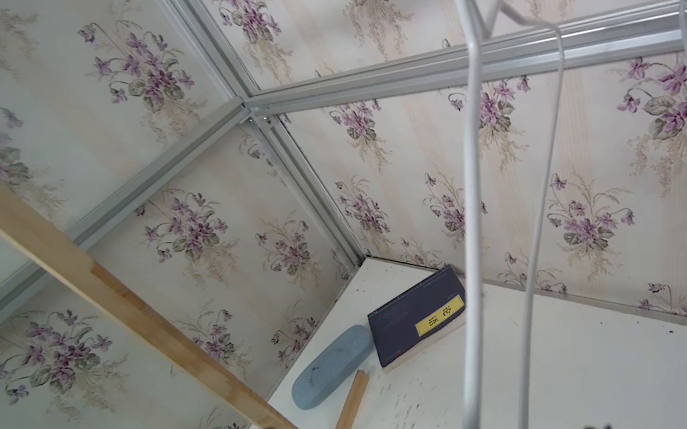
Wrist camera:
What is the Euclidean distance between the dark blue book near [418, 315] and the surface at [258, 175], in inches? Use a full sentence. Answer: The real-world distance between the dark blue book near [418, 315] and the surface at [258, 175] is approximately 15.3 in.
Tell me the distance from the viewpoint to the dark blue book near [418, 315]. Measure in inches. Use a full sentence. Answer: The camera is separated from the dark blue book near [418, 315] by 26.8 in.
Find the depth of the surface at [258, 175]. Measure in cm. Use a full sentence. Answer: The surface at [258, 175] is at a depth of 79.2 cm.
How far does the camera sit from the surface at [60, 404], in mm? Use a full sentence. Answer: The surface at [60, 404] appears at a camera distance of 630 mm.
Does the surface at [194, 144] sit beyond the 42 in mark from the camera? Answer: No.
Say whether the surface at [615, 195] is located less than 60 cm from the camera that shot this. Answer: Yes.
